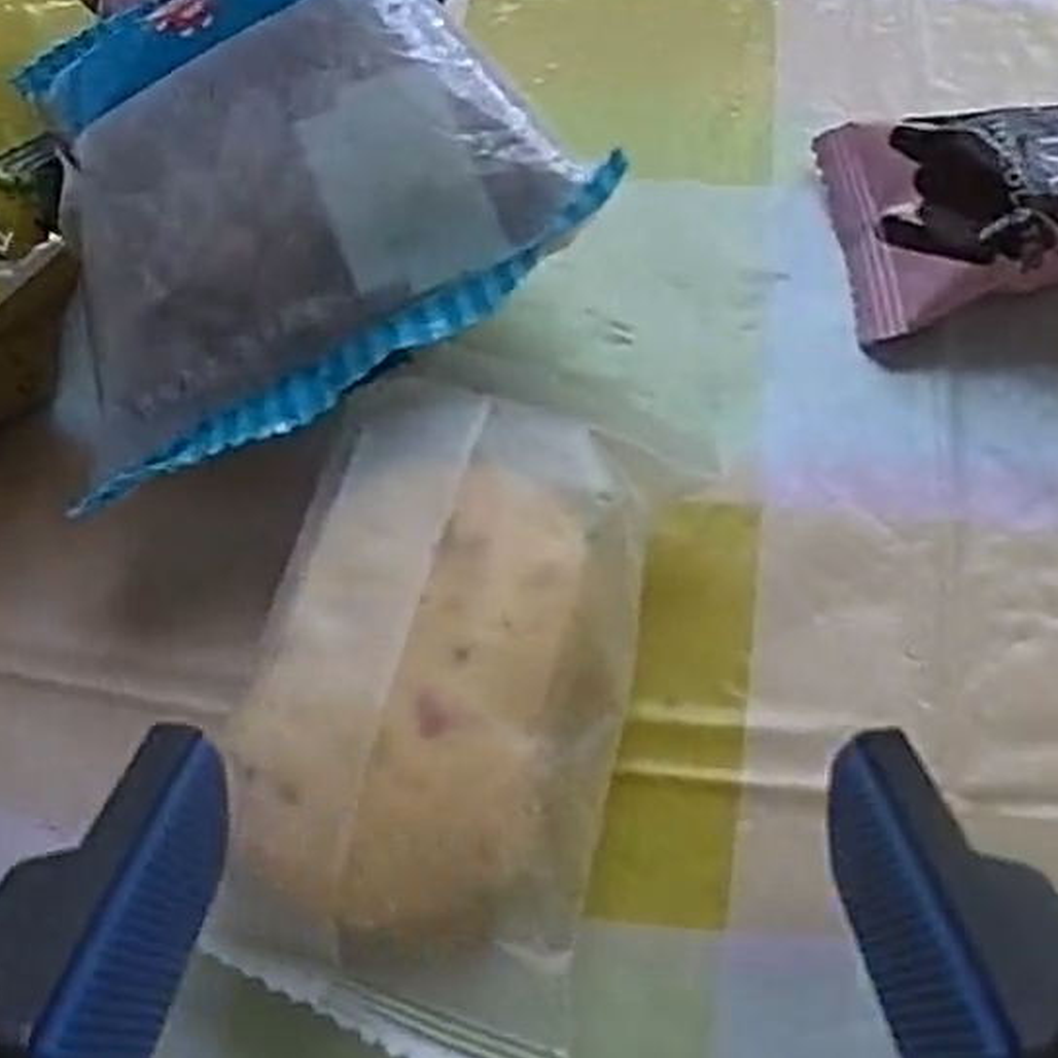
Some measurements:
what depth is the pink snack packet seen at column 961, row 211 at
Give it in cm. 16.1 centimeters.
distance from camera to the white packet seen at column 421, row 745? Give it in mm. 123 millimeters.
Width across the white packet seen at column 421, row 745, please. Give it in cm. 4.2 centimeters.
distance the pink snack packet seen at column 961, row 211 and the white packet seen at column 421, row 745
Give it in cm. 10.5 centimeters.
